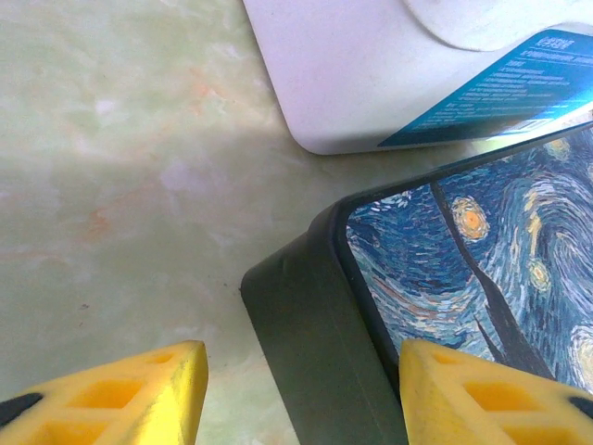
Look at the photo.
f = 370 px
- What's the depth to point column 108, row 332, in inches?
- About 5.5 inches from the camera.
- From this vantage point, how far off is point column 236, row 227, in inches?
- Looks like 7.1 inches.
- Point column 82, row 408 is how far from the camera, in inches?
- Approximately 2.5 inches.
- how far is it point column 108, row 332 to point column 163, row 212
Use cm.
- 5.5 centimetres
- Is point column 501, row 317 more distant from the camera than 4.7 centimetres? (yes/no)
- Yes.
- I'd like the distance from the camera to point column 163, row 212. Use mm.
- Looks like 166 millimetres.
